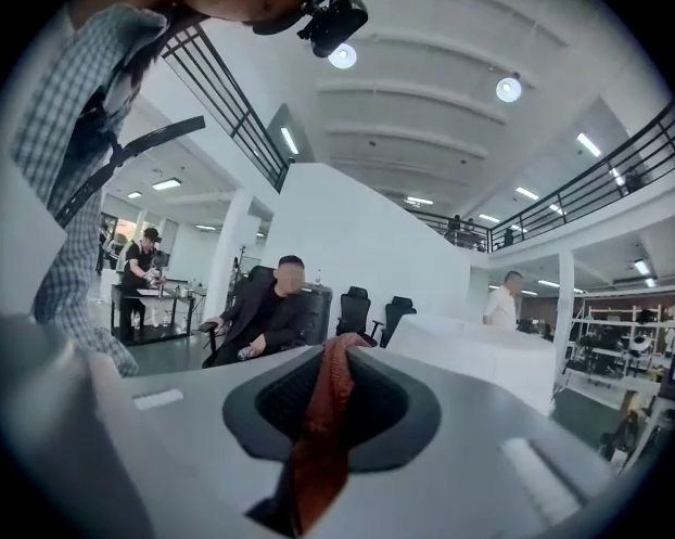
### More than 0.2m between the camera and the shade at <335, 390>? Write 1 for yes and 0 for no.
0

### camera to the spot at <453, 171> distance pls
about 3.87m

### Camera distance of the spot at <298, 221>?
about 2.83m

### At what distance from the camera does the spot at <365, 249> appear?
about 2.66m

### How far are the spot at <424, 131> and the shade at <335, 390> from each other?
about 5.05m

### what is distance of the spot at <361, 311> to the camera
about 2.46m

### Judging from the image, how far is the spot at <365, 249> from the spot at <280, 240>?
about 1.49m

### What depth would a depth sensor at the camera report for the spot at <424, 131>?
about 3.05m

